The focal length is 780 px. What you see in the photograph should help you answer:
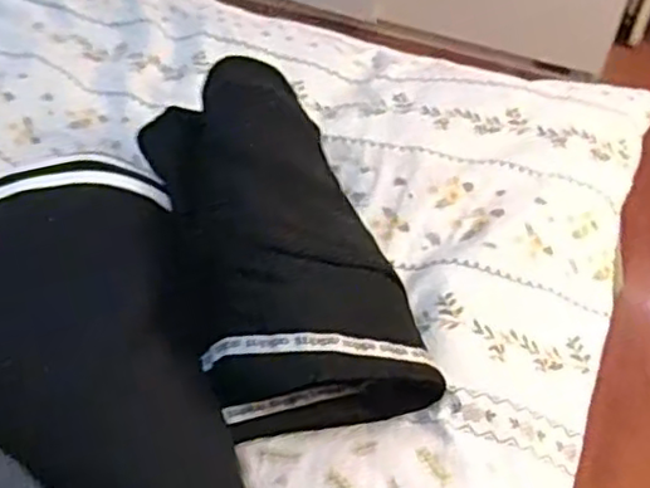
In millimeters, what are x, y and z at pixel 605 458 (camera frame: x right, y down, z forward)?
(391, 300, 1107)

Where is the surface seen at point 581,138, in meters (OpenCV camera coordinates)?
(0.202, -0.083, 0.622)

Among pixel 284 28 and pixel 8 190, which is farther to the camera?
pixel 284 28

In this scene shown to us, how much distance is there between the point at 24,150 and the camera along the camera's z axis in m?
0.612

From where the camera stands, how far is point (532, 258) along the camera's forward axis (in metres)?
0.551

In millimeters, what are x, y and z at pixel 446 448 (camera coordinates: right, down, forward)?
(72, 120, 461)

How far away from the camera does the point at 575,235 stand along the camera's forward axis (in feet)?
1.890

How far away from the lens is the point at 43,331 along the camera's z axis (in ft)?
1.507

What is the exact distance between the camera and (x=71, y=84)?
64.9 centimetres

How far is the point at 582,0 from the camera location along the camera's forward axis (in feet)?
4.287

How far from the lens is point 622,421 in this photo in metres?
1.100

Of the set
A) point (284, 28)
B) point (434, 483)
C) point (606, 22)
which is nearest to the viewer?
point (434, 483)

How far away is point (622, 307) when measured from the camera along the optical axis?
1.118 m

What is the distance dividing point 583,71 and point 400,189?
93.5cm

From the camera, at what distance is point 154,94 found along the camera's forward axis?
650 millimetres

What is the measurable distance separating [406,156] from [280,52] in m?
0.169

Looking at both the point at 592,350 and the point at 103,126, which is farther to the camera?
the point at 103,126

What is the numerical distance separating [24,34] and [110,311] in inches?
14.34

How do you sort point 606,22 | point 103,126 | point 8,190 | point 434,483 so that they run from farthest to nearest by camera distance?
point 606,22 → point 103,126 → point 8,190 → point 434,483

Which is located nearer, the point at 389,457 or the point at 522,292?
the point at 389,457

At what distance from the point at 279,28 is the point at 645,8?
3.220ft

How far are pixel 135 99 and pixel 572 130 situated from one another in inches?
14.04

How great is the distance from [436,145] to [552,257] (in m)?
0.126
